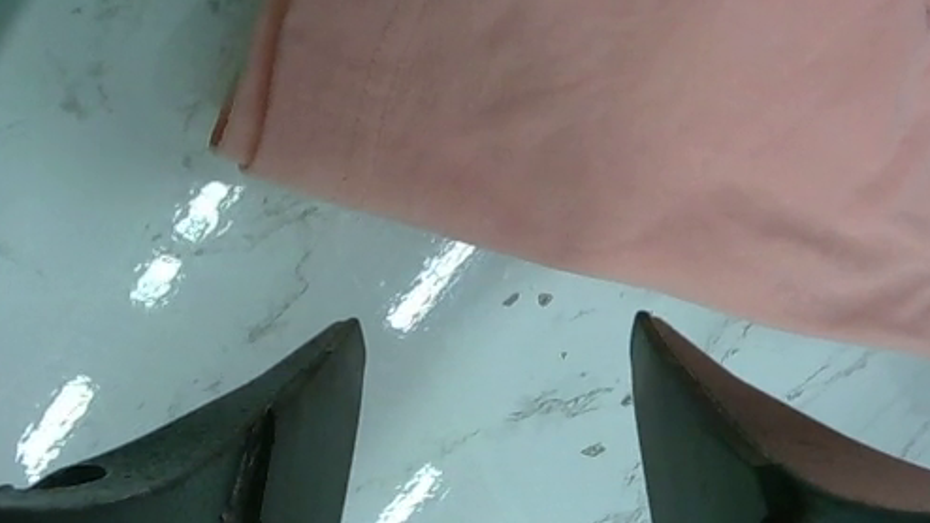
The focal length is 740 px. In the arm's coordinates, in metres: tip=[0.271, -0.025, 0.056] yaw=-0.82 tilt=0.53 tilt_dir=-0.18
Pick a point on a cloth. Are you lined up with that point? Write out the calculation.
Cloth: at (740, 51)
Where the gripper would land: (413, 223)
Gap right in the image ≈ 0.096 m
Gap up in the image ≈ 0.031 m
Image right, in the arm's axes = (cos(yaw), sin(yaw)) = (cos(-0.82), sin(-0.82)) = (0.682, -0.731)
Image up, in the arm's axes = (-sin(yaw), cos(yaw)) = (0.731, 0.682)
Move = gap right × image right + gap up × image up = 0.096 × (0.682, -0.731) + 0.031 × (0.731, 0.682) = (0.088, -0.049) m
Goal = tip + move = (0.271, -0.025) + (0.088, -0.049) = (0.359, -0.074) m
Distance to move = √(0.088² + (-0.049)²) = 0.101 m
Lined up (within 0.02 m)? 0.101 ≥ 0.02, so no
